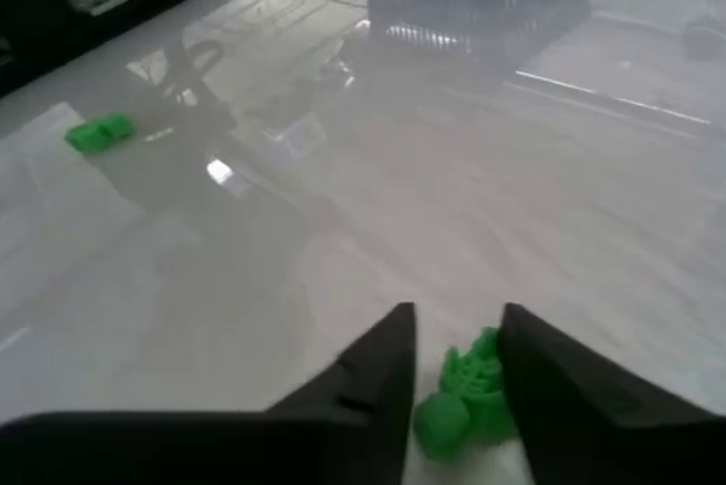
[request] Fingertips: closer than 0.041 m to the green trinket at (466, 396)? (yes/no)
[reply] yes
